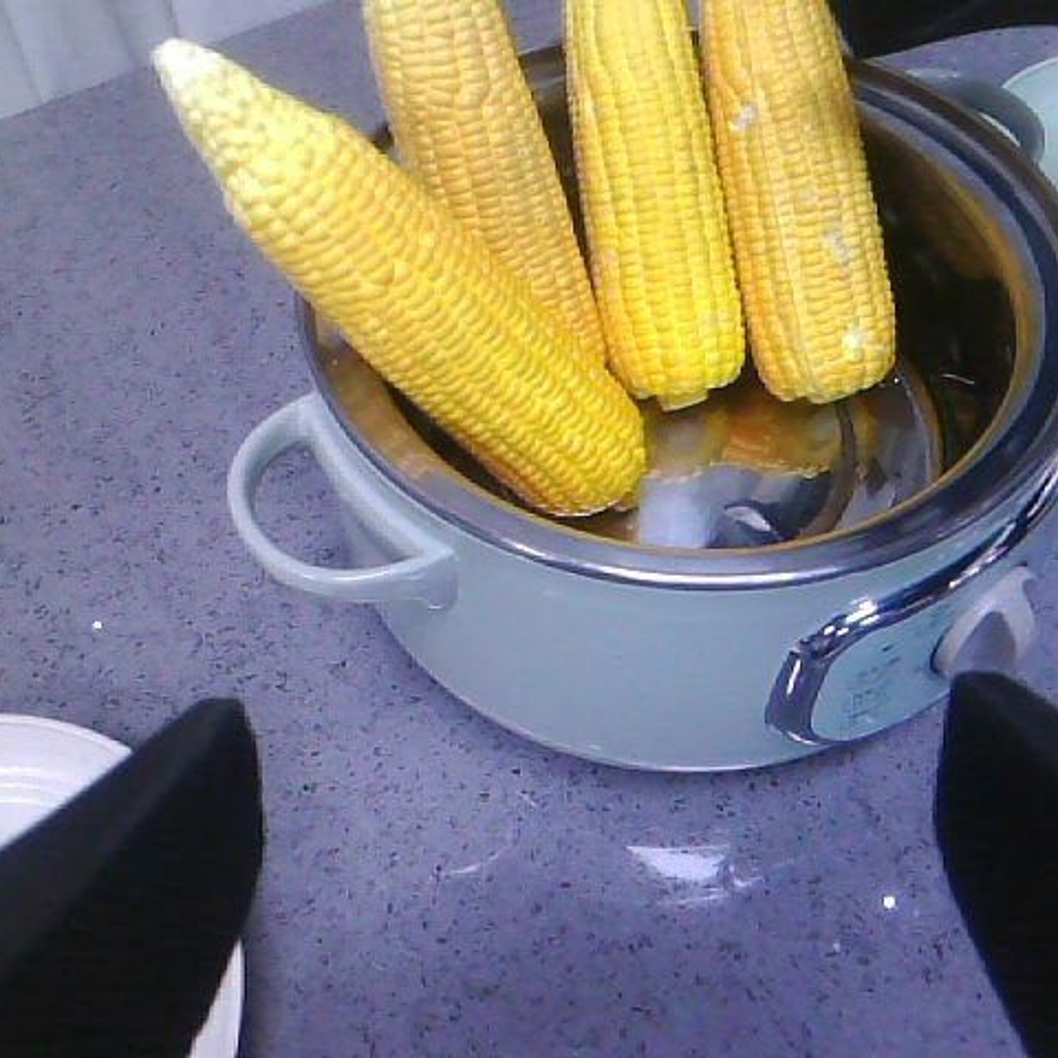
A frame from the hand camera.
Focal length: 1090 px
**For someone facing the lens head-on, which arm, right or left, would have to reach across their body to touch the corn at (369,247)?**
Left.

**If one arm comes in from the left edge of the photo and another from the right, which arm is farther from the corn at (369,247), left or right?**
Right.

